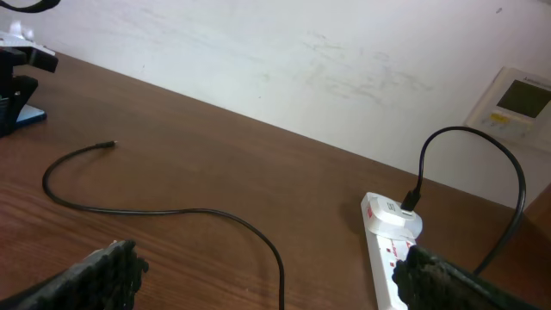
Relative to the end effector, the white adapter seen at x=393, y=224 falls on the right.
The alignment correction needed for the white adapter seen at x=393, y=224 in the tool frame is 15.0 centimeters right and 15.5 centimeters down.
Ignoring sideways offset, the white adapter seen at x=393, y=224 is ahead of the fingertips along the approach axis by 21.2 centimeters.
